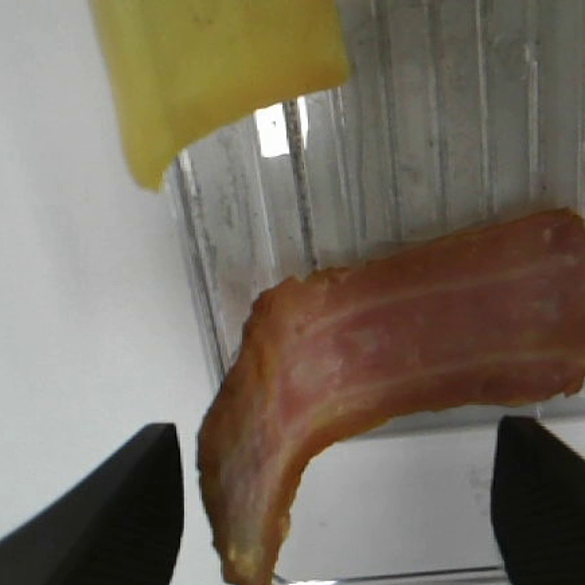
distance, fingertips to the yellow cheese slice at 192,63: 7.3 centimetres.
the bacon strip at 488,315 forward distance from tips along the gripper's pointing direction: 4.3 centimetres.
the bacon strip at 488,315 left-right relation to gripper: Right.
